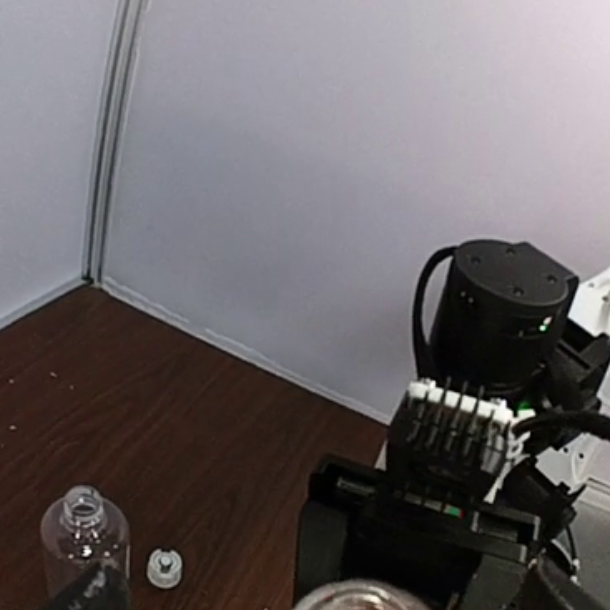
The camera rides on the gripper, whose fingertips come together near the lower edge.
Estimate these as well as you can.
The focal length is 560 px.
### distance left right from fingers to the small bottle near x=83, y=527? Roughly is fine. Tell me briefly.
17cm left, roughly.

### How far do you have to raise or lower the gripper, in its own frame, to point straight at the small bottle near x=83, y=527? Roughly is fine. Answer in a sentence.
You'd move 19cm down.

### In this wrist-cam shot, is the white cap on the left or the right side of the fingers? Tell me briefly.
From what I can see, left.

